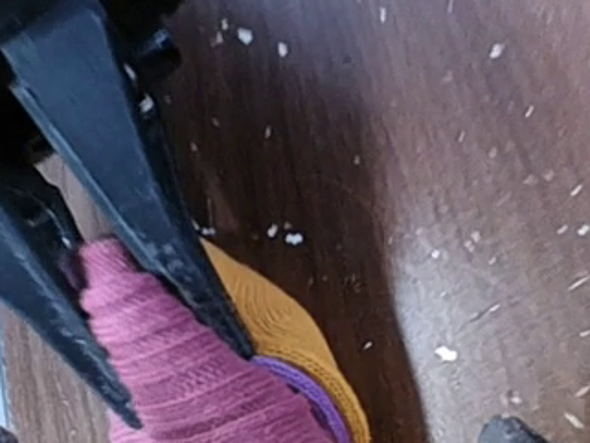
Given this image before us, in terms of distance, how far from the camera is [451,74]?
15.3 cm

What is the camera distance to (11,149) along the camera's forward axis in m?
0.146

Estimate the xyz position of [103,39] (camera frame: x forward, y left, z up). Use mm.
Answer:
(110, 36, 34)

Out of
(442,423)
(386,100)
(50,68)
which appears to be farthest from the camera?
(386,100)

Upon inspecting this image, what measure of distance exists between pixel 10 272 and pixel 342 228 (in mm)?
82

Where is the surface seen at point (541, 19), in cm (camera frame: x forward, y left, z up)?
(14.4, -6.3, 4.9)

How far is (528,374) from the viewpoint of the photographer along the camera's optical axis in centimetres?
13.2

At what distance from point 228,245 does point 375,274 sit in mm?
44

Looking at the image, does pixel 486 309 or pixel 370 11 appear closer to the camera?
pixel 486 309

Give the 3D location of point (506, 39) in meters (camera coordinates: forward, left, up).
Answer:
(0.148, -0.054, 0.044)

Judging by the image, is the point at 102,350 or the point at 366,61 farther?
the point at 366,61

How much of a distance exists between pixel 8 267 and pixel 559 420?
0.393 feet

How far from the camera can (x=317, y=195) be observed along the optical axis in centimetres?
16.5

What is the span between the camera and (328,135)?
0.167m

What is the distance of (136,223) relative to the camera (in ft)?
0.378

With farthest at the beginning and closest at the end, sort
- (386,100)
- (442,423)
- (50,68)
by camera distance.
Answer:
(386,100) → (442,423) → (50,68)

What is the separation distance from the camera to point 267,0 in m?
0.185

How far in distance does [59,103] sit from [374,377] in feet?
0.313

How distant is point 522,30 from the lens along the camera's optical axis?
0.146 m

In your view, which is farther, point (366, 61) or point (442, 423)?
point (366, 61)

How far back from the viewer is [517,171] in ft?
0.465

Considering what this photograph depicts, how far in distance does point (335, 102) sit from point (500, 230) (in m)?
0.057
